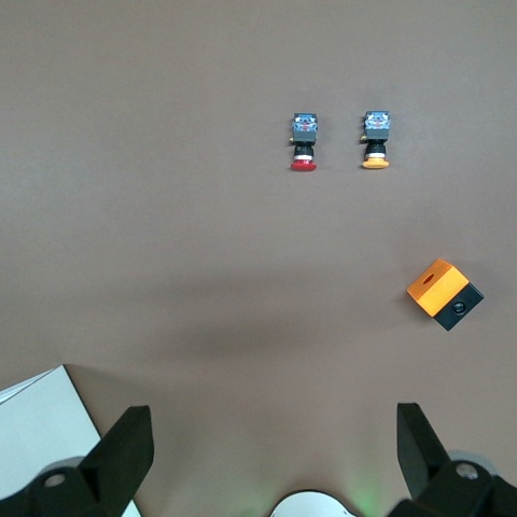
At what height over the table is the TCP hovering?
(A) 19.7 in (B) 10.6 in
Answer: A
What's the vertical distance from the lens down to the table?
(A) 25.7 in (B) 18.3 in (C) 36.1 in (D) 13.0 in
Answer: A
